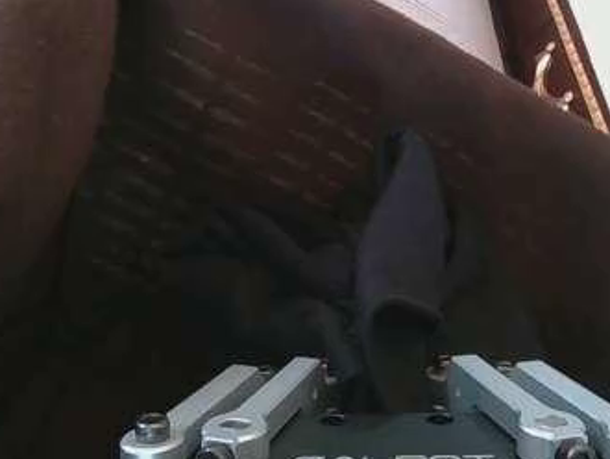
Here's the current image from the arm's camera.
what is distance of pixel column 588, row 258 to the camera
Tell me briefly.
Maybe 31.0 centimeters.
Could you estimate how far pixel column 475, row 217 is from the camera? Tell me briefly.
Roughly 29.1 centimeters from the viewpoint.
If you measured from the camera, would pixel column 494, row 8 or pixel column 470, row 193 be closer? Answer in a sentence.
Pixel column 470, row 193 is the nearer one.
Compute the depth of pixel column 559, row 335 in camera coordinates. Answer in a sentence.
Its depth is about 34.1 centimeters.
